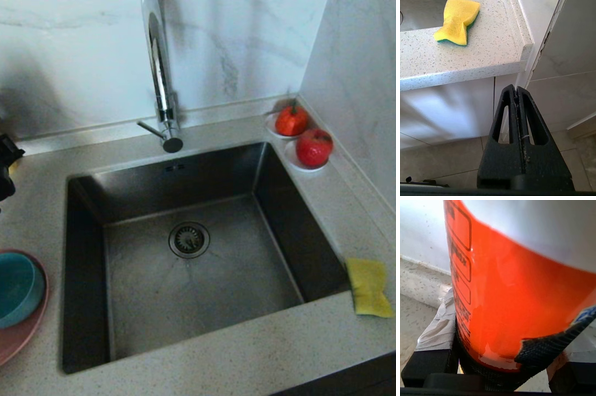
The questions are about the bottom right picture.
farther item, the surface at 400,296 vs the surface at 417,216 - the surface at 400,296
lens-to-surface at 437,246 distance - 144 mm
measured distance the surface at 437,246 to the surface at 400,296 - 91 mm
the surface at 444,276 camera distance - 163 mm
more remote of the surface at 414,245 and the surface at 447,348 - the surface at 414,245
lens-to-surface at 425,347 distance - 84 mm
